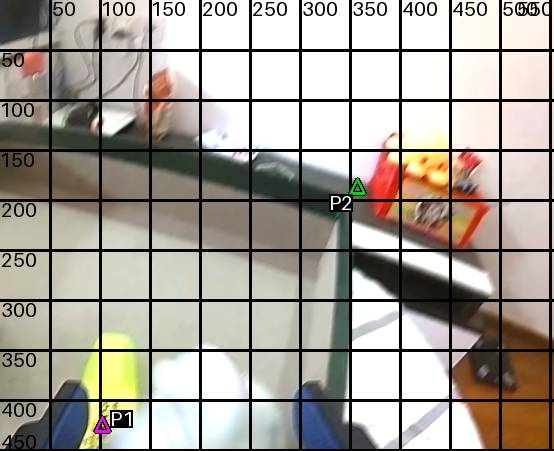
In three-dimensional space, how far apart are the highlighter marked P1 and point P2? 44.0 inches.
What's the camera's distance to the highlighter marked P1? 4.6 inches.
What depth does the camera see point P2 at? 46.0 inches.
